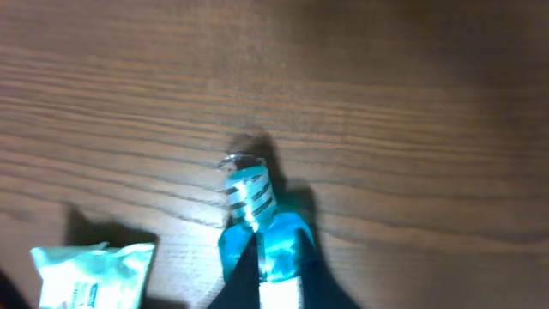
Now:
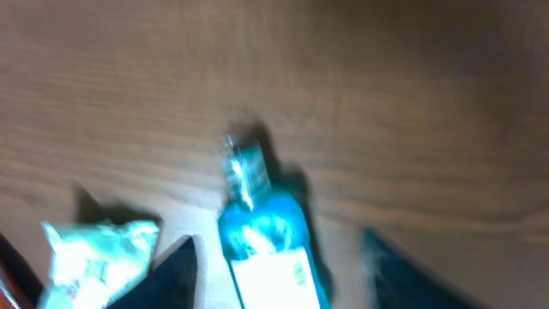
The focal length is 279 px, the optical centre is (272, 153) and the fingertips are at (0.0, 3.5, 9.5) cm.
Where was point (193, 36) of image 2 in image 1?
[191, 41]
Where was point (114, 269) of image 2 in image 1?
[104, 291]
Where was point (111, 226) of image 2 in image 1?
[102, 243]
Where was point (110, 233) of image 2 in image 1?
[100, 251]
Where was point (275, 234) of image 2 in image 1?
[281, 257]
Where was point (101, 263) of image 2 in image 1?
[90, 284]
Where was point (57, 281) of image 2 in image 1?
[44, 304]
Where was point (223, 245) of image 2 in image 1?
[224, 267]
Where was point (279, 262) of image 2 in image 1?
[285, 289]
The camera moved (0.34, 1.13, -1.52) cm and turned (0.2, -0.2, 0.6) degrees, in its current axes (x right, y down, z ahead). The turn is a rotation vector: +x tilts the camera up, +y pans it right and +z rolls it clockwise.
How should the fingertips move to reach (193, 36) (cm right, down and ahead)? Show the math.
Match in image 1: (191, 41)
Lens distortion: small
With the camera's turn undone = (191, 41) rotated by (-0.2, 0.2, -0.6) degrees = (191, 43)
Shift in y = 43 − 36 = 7 px, too small to triangulate
Depth ≈ 21.1 cm
Right of the camera = (x − centre x) × depth / focal length = (193 − 272) × 21.1 / 279 = -6.0 cm
Down from the camera = (y − centre y) × depth / focal length = (36 − 153) × 21.1 / 279 = -8.8 cm
Offset = (right, down, depth) − fingertips = (-6.0, -8.8, 21.1) − (0.0, 3.5, 9.5) = (-6.0, -12.3, 11.6) cm
Between the fingers? no
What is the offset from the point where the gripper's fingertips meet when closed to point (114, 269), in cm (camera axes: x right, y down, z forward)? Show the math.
Match in image 1: (104, 291)
Lens distortion: small
With the camera's turn undone = (104, 291) rotated by (-0.2, 0.2, -0.6) degrees = (106, 294)
Shift in y = 294 − 269 = 25 px
Pixels from centre = 294 − 153 = 141 px
Depth = (focal length × move down − pixels from centre × move ahead) / shift = (279 × 1.13 − 141 × (-1.52)) / 25 = (315.27 − (-214.32)) / 25 = 529.59 / 25 = 21.2 cm
Right of the camera = (x − centre x) × depth / focal length = (114 − 272) × 21.2 / 279 = -12.0 cm
Down from the camera = (y − centre y) × depth / focal length = (269 − 153) × 21.2 / 279 = 8.8 cm
Offset = (right, down, depth) − fingertips = (-12.0, 8.8, 21.2) − (0.0, 3.5, 9.5) = (-12.0, 5.3, 11.7) cm
Between the fingers? no
